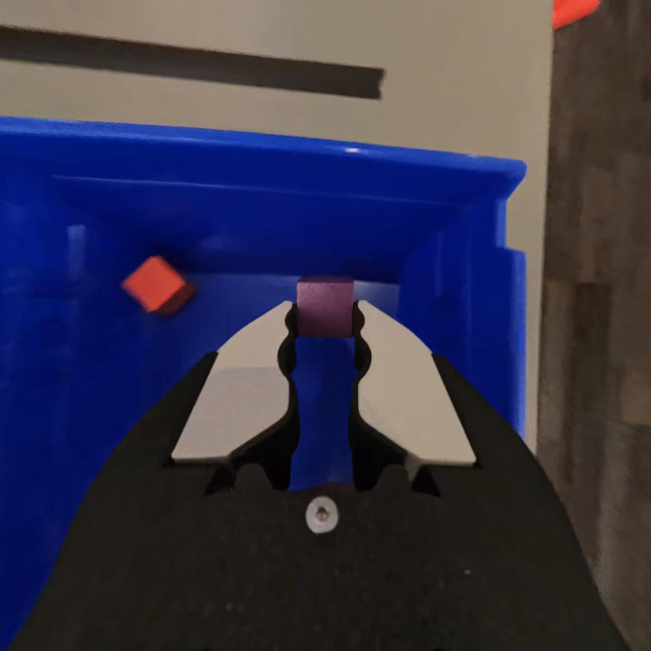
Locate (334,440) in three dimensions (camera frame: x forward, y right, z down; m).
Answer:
(0.197, 0.006, 0.083)

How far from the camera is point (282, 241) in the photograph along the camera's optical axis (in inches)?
6.66

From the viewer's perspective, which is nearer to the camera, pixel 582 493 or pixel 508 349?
pixel 508 349

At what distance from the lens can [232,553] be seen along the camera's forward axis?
4.5cm

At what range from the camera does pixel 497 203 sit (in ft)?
0.37

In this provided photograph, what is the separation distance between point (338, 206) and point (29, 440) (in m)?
0.18

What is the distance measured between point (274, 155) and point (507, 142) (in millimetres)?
210

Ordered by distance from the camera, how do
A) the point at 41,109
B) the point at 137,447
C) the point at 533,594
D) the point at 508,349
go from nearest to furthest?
the point at 533,594 < the point at 137,447 < the point at 508,349 < the point at 41,109

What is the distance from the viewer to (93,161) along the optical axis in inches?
4.20

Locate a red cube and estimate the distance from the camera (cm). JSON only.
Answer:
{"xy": [155, 284], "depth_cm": 16.6}

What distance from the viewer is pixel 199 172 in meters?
0.11

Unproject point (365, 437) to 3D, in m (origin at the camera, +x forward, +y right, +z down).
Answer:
(0.070, 0.010, 0.029)

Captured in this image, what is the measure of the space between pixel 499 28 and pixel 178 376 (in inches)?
14.23

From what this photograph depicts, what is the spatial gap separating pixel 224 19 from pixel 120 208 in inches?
7.20

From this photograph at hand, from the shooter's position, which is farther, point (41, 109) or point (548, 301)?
point (548, 301)

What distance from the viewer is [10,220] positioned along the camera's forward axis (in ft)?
0.37

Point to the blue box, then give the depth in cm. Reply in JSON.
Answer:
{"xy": [246, 169], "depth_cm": 11.0}

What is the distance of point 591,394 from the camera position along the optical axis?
984 mm

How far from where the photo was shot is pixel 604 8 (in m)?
1.01
